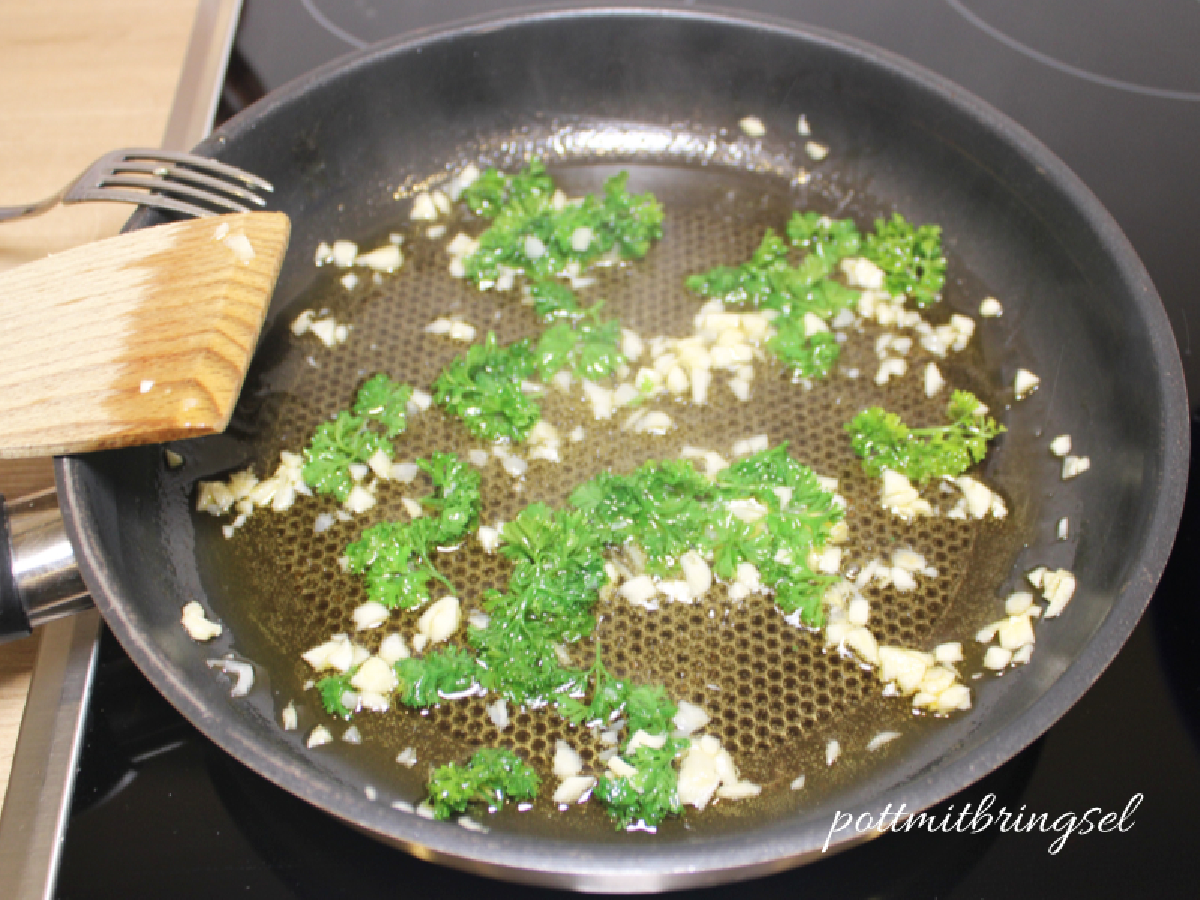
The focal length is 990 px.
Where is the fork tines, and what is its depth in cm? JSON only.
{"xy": [170, 183], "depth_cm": 27.9}
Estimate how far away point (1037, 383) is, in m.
0.311
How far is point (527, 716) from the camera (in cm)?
26.0
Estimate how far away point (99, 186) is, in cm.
28.1
